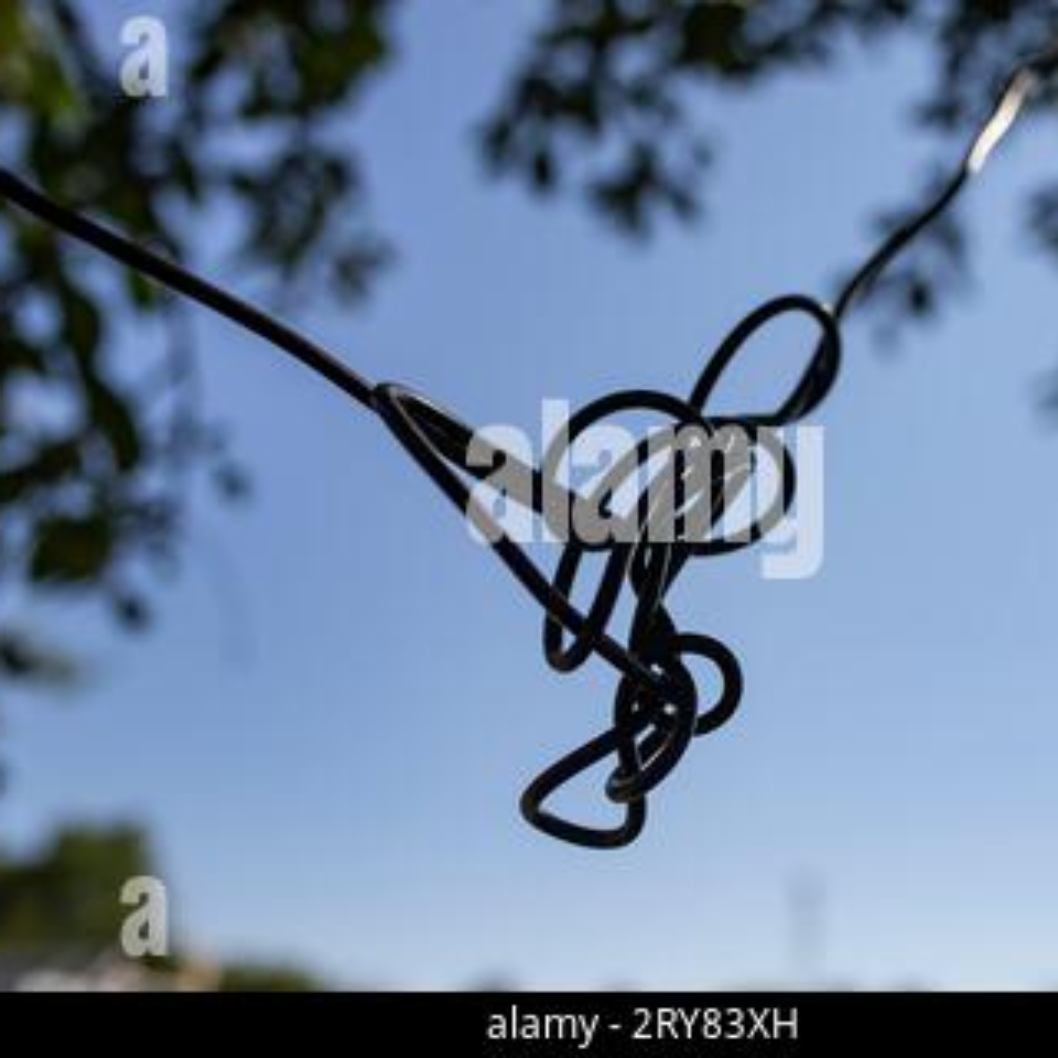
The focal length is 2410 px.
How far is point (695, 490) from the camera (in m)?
0.699
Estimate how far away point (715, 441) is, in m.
0.704
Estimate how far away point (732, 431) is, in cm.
71.1
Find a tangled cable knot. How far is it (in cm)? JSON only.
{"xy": [633, 553], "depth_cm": 68.1}
